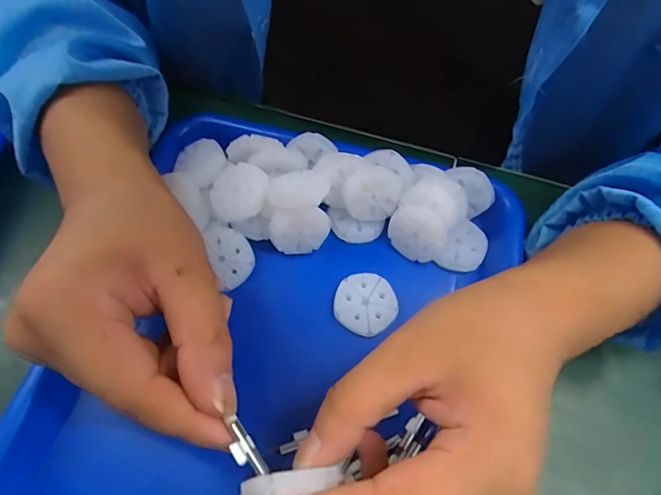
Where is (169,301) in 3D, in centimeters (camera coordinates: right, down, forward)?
(-6.5, 2.2, 18.7)

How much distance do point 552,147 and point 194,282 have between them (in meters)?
0.276

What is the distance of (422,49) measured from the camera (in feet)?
1.306

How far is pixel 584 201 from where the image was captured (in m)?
0.262

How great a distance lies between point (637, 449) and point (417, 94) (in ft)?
0.998

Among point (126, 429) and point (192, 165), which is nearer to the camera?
point (126, 429)

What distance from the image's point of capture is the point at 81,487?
0.242 metres

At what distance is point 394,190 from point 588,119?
14.0 cm

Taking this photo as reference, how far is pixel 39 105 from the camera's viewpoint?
9.86 inches

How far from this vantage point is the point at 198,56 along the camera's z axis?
1.127 ft

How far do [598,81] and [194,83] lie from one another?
287 millimetres

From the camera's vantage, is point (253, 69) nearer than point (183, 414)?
No

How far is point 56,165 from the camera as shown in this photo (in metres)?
0.252

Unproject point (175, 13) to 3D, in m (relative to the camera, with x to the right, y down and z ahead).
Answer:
(-0.105, -0.159, 0.313)

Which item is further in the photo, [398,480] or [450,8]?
[450,8]

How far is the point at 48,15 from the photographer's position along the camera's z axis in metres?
0.273

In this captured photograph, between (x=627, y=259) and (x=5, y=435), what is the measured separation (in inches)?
12.49

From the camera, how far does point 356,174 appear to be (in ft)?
0.947

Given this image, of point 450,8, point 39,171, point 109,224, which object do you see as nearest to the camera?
point 109,224

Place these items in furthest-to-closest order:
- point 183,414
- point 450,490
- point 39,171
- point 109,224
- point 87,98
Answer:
point 39,171 > point 87,98 > point 109,224 > point 183,414 > point 450,490

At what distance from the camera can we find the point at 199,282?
19.2cm

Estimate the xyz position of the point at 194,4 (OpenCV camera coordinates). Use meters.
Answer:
(-0.090, -0.160, 0.304)

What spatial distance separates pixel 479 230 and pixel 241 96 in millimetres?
212
